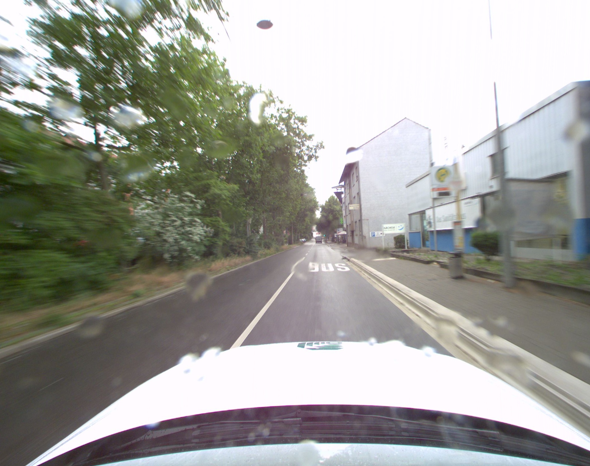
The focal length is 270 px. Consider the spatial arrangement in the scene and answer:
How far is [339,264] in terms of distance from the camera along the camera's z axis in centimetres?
1567

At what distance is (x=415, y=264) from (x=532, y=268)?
5136 mm

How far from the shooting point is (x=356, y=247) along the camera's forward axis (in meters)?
32.7

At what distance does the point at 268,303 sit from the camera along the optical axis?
6.57 m

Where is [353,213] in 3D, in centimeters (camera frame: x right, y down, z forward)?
(749, -243, 3397)

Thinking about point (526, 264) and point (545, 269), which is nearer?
point (545, 269)

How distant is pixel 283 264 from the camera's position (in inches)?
675

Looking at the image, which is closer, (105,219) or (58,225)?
(58,225)

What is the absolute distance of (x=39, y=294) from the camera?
5.69 m

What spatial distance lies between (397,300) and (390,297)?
0.27 metres

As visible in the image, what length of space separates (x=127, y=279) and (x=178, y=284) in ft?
4.81

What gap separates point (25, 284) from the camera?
621 centimetres

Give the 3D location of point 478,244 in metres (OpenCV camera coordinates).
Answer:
(5.97, 0.37, 8.43)

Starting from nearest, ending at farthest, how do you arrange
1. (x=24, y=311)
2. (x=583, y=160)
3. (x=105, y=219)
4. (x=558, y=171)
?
(x=24, y=311)
(x=105, y=219)
(x=583, y=160)
(x=558, y=171)

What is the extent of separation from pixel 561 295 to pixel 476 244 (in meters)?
3.95

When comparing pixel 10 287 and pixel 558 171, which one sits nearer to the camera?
pixel 10 287

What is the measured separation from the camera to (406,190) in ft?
72.1

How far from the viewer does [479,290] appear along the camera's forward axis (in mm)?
5792

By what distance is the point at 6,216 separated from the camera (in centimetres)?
526

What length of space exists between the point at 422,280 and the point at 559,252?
12.3ft

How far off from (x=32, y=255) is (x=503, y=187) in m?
9.95

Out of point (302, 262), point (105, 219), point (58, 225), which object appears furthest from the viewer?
point (302, 262)

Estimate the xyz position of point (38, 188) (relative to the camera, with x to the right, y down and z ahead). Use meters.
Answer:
(-5.04, -0.87, 5.89)
